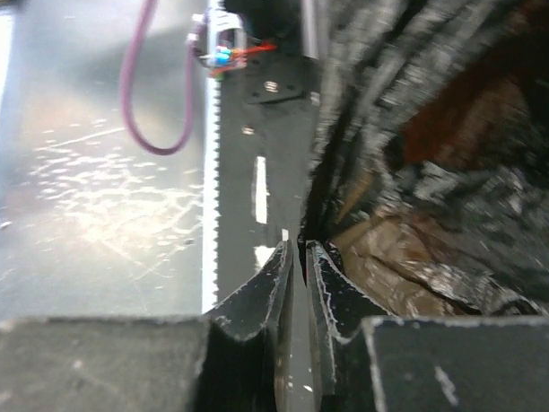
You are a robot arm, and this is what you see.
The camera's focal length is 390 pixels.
Q1. What is the depth value of point <257, 262>? Report lengths in metres.
A1. 0.381 m

Q2. What's the z-distance of point <68, 74> from the camera? Report lengths in metres.
A2. 0.544 m

Q3. Camera distance of point <178, 284>? Report lengths in metres.
A3. 0.408 m

Q4. depth from camera for point <56, 259>
Report lengths in metres.
A4. 0.473 m

Q5. So how far away from us is point <42, 98> in this picture? Report lengths in metres.
A5. 0.551 m

Q6. Let me know the depth of point <115, 26>. Report lengths in metres.
A6. 0.535 m

